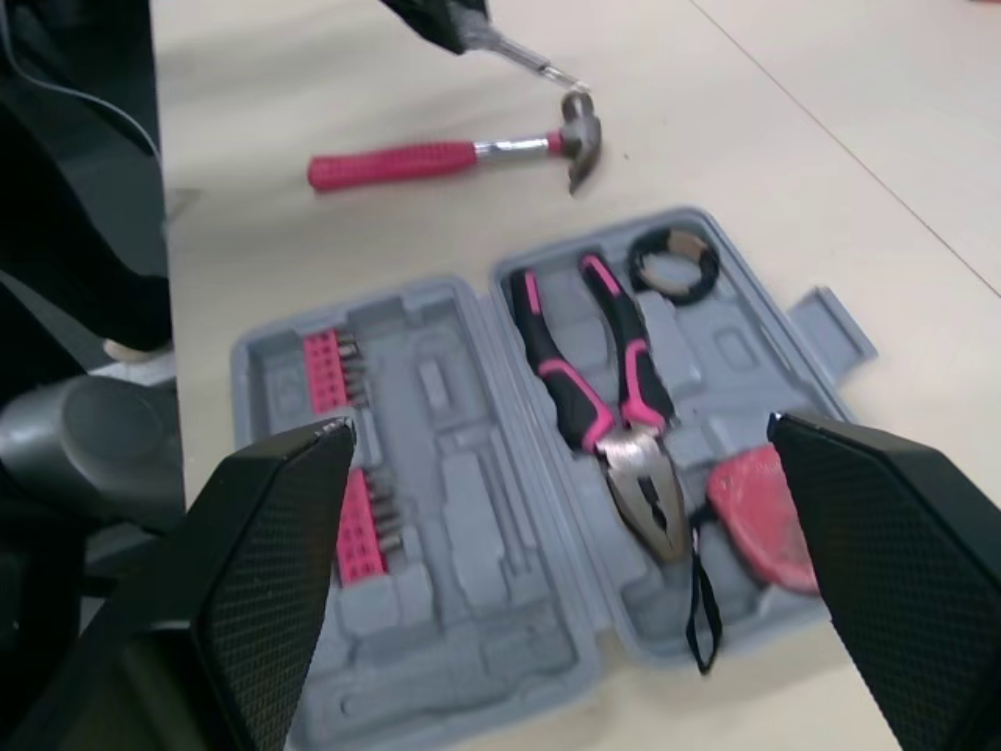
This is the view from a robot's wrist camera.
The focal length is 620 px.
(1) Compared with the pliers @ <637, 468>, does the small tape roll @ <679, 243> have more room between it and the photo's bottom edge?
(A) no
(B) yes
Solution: B
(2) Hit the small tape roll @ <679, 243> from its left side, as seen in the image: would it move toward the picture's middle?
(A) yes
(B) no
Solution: B
